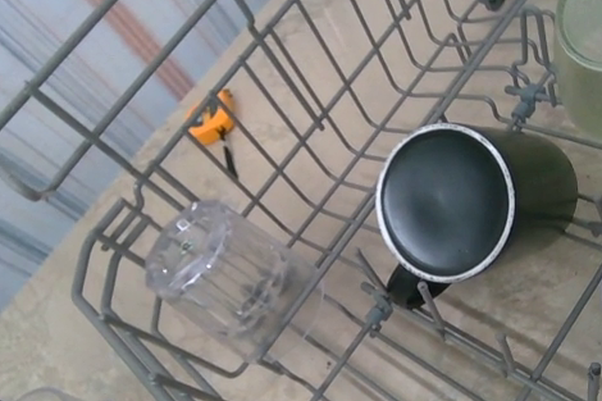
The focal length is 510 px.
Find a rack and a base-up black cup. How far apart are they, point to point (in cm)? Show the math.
Rack: at (456, 388), depth ~ 30.5 cm
Base-up black cup: at (461, 190), depth ~ 25.1 cm
Gap in the image plane ~ 11.2 cm
Depth gap = 30.5 - 25.1 = 5.4 cm
Distance = sqrt(gap in the image plane**2 + depth gap**2) = sqrt(11.2**2 + 5.4**2) = 12.4 cm
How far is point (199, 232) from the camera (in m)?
0.303
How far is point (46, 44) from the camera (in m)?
0.583
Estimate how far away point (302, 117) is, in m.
0.531
